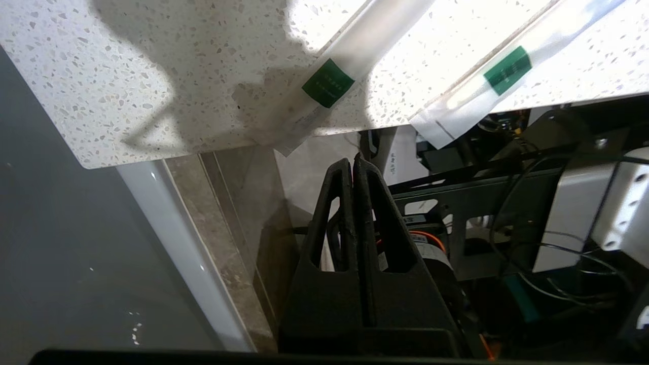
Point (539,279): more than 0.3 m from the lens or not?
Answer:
Yes
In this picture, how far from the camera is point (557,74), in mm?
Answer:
Approx. 240 mm
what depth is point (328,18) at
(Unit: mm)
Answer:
Approx. 216 mm
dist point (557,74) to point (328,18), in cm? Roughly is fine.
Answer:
Approx. 17 cm
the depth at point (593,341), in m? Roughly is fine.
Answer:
Approx. 0.47 m
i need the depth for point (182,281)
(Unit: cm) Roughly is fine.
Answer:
Approx. 63 cm
